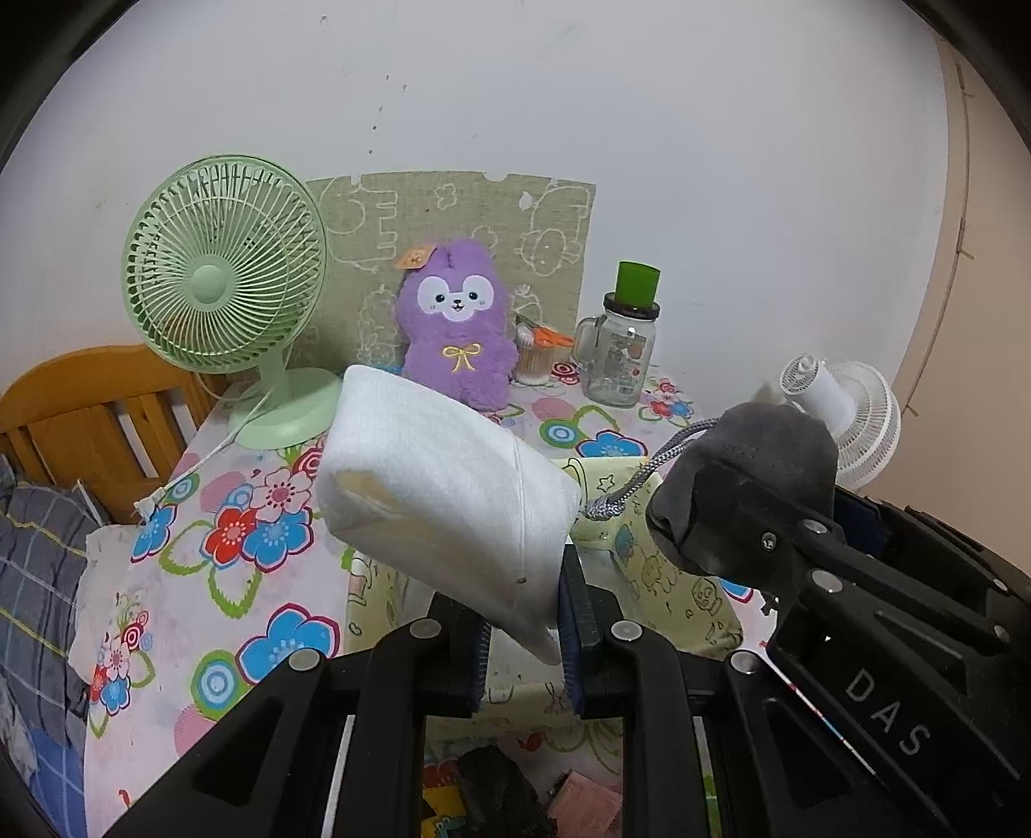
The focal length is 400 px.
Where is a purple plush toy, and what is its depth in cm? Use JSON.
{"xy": [452, 303], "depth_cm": 42.9}
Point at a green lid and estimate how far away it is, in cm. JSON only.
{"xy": [635, 280], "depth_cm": 42.2}
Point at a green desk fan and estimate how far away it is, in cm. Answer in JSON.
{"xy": [223, 257], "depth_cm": 22.7}
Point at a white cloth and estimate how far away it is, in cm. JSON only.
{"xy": [445, 496], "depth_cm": 7.7}
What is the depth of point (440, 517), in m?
0.074
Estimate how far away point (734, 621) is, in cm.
16.9
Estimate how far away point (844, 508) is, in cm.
10.0
